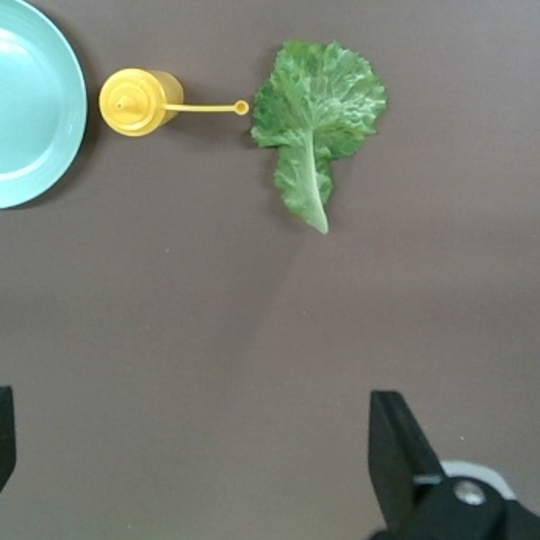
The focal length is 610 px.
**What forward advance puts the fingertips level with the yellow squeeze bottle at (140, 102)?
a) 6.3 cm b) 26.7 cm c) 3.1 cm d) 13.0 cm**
b

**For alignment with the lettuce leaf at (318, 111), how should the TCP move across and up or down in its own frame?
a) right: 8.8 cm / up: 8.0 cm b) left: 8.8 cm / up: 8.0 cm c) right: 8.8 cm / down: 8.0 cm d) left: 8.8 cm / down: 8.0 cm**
a

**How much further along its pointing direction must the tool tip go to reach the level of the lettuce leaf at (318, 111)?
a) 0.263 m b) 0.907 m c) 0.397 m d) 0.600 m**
c

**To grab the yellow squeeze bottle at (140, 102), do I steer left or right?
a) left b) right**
a

